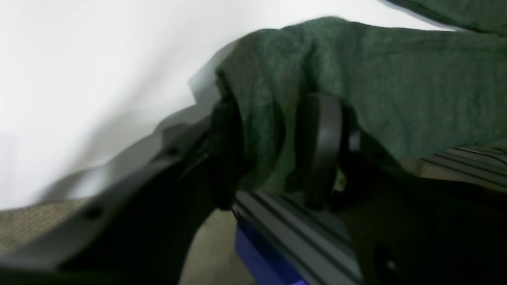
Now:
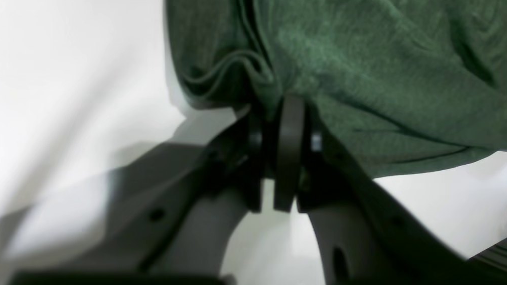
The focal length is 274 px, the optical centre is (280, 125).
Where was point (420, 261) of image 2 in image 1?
on the gripper
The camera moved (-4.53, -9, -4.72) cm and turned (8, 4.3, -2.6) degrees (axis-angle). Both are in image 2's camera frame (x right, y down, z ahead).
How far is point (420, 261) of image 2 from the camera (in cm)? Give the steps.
In image 1: it moves with the camera, so can't triangulate
Estimated depth ≈ 5.4 cm
